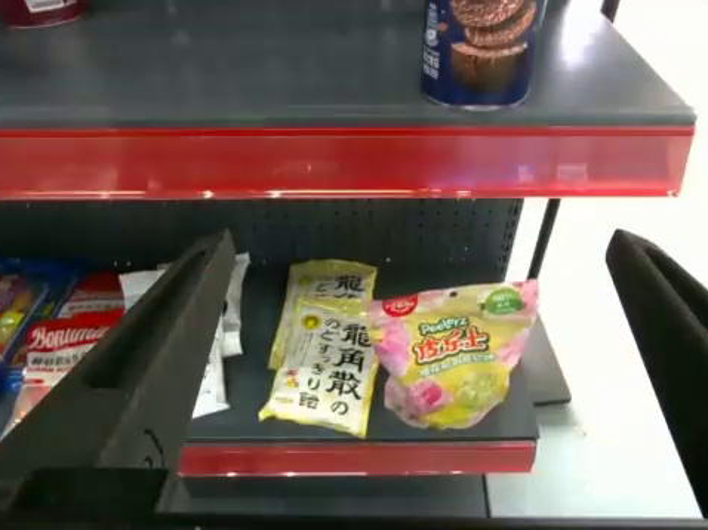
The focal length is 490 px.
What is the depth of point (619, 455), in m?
1.191
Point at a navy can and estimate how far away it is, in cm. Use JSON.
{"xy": [483, 51], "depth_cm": 25.5}
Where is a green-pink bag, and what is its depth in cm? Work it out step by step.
Position in the image: (459, 353)
Opposite edges: (383, 364), (521, 352)
Apparent span = √((521 - 383)² + (364 - 352)²) = 139 px
Physical span ≈ 15.6 cm
Distance from the camera = focal length · physical span / apparent span = 490 · 15.6 / 139 = 55.0 cm
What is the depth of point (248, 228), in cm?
74.9
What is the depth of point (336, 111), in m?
0.276
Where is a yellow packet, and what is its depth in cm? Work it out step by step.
Position in the image: (323, 345)
Opposite edges: (284, 357), (375, 373)
Apparent span = √((375 - 284)² + (373 - 357)²) = 92 px
Physical span ≈ 11.9 cm
Distance from the camera = focal length · physical span / apparent span = 490 · 11.9 / 92 = 63.4 cm
